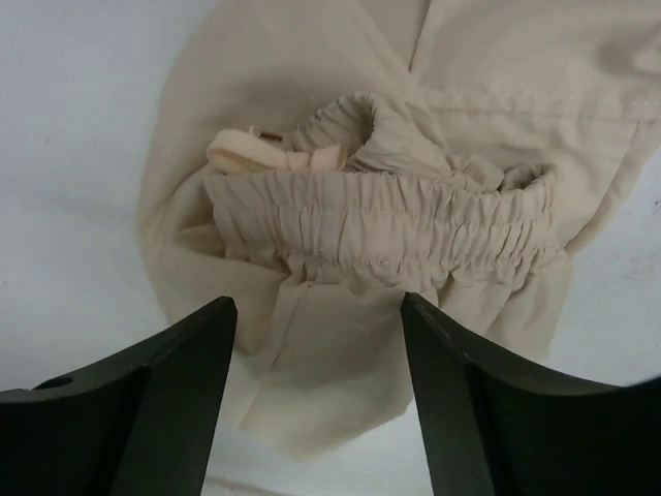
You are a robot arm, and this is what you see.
Query: Checking: how far is the surface at 332,68 from my camera right now (metres)? Tell me briefly.
Result: Somewhere near 0.218 metres.
Query: Is the surface at 591,278 nearer to the point the photo was taken from than the surface at 232,278?
Result: no
Query: Please report how much more distance separates the camera from the surface at 398,140 than from the surface at 432,375. Report lengths in metres. Tell me briefly.
Result: Around 0.061 metres, I think.
Query: Which one is less deep in the scene, the surface at 423,379 or the surface at 129,411? Answer in a sentence.
Result: Pretty sure it's the surface at 129,411.
